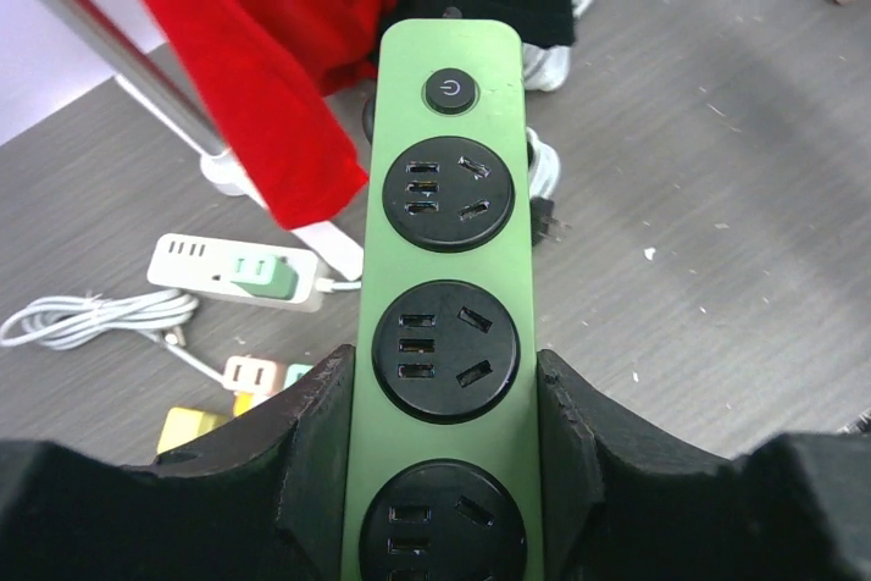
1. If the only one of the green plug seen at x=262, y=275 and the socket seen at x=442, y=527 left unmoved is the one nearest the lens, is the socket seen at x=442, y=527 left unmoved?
yes
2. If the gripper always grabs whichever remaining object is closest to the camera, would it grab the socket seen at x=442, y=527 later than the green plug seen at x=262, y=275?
no
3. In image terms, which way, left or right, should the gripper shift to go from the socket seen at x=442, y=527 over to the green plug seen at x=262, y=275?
left
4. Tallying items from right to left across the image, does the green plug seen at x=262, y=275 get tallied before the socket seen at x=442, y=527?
no
